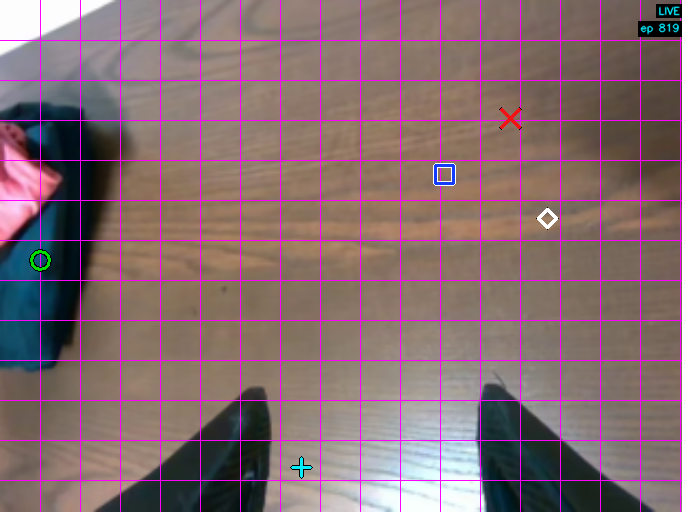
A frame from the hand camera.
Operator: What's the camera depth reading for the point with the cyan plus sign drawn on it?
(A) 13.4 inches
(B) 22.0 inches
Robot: (A)
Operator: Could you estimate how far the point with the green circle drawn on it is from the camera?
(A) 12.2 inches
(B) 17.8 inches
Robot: (B)
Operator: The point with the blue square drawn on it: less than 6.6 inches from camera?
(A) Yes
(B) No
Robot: (B)
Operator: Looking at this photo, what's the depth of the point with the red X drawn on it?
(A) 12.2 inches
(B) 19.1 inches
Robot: (A)
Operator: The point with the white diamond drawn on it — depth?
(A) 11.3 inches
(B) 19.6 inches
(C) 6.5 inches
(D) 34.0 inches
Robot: (A)
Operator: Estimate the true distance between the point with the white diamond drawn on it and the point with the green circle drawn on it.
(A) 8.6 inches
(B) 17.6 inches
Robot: (B)
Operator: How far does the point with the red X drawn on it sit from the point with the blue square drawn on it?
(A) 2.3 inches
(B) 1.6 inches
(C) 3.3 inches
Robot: (A)
